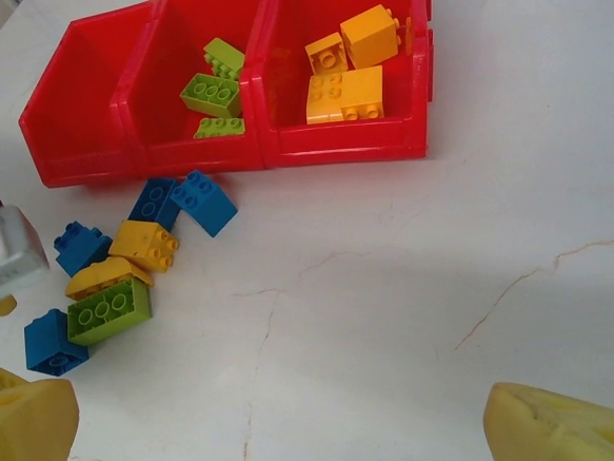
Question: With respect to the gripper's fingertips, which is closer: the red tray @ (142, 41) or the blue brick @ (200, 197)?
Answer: the blue brick

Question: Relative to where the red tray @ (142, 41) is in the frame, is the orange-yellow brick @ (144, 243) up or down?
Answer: down

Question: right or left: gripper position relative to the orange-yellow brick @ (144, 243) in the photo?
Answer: right

